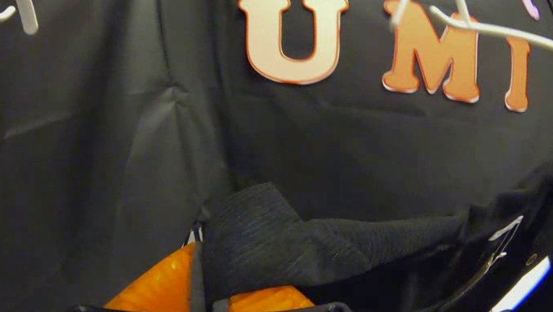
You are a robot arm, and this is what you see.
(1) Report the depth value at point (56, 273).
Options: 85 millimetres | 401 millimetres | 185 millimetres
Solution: 401 millimetres
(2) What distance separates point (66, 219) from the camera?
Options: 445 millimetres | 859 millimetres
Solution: 445 millimetres
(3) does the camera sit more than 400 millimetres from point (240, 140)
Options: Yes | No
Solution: Yes
